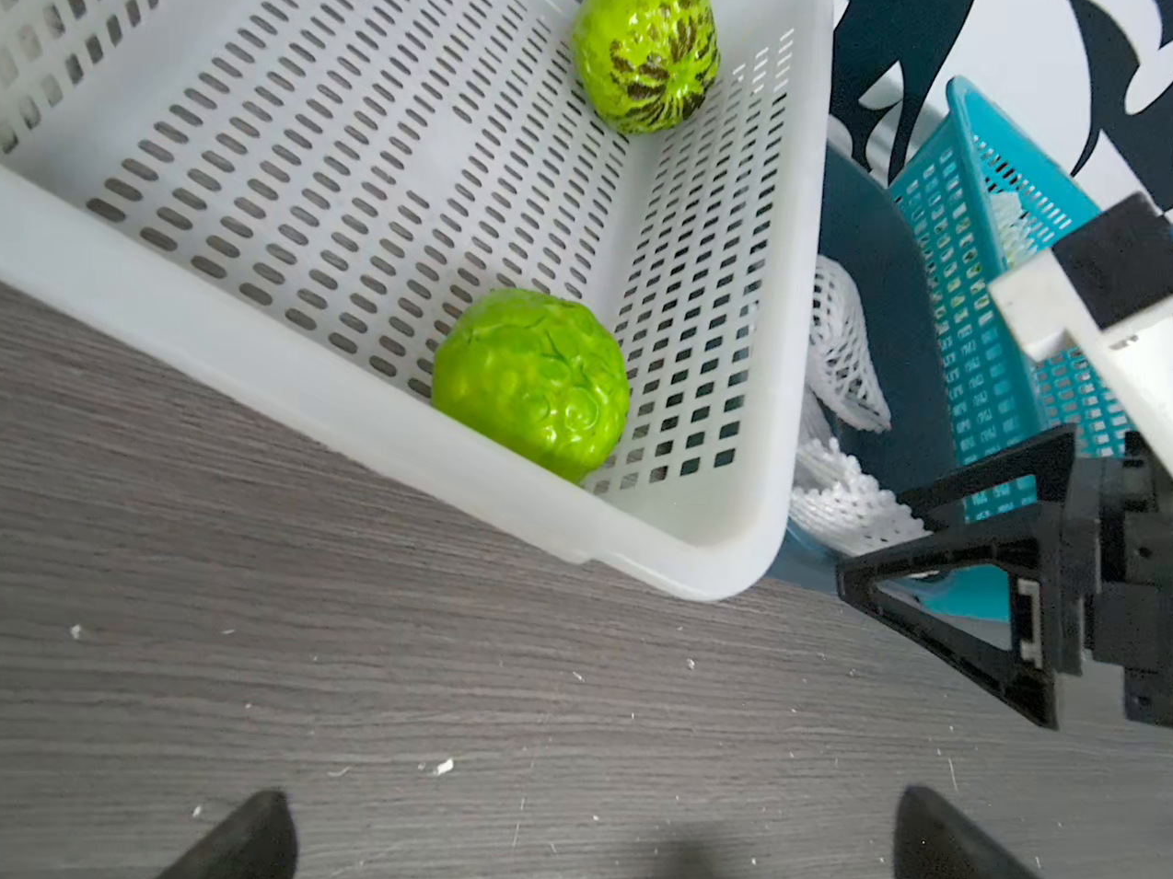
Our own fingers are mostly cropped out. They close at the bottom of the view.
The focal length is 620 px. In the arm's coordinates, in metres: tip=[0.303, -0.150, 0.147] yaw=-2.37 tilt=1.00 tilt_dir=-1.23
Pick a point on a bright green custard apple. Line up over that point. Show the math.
Bright green custard apple: pixel (642, 31)
Where the gripper would land: (355, 792)
Gap right in the picture ~ 0.069 m
Gap up in the picture ~ 0.303 m
Picture right, in the arm's axes = (cos(yaw), sin(yaw)) = (cos(-2.37), sin(-2.37)) = (-0.717, -0.697)
Picture up, in the arm's axes = (-sin(yaw), cos(yaw)) = (0.697, -0.717)
Move = gap right * picture right + gap up * picture up = 0.069 * (-0.717, -0.697) + 0.303 * (0.697, -0.717) = (0.162, -0.265) m
Target = tip + move = (0.303, -0.150) + (0.162, -0.265) = (0.465, -0.415) m
Distance to move = sqrt(0.162**2 + (-0.265)**2) = 0.311 m
Lined up already (within 0.02 m)? 0.311 >= 0.02, so no
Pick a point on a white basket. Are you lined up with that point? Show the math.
White basket: pixel (292, 143)
Where the gripper would land: (355, 792)
Gap right in the picture ~ -0.059 m
Gap up in the picture ~ 0.218 m
Picture right, in the arm's axes = (cos(yaw), sin(yaw)) = (cos(-2.37), sin(-2.37)) = (-0.717, -0.697)
Picture up, in the arm's axes = (-sin(yaw), cos(yaw)) = (0.697, -0.717)
Move = gap right * picture right + gap up * picture up = -0.059 * (-0.717, -0.697) + 0.218 * (0.697, -0.717) = (0.194, -0.115) m
Target = tip + move = (0.303, -0.150) + (0.194, -0.115) = (0.497, -0.265) m
Distance to move = sqrt(0.194**2 + (-0.115)**2) = 0.226 m
Lined up (within 0.02 m)? 0.226 >= 0.02, so no
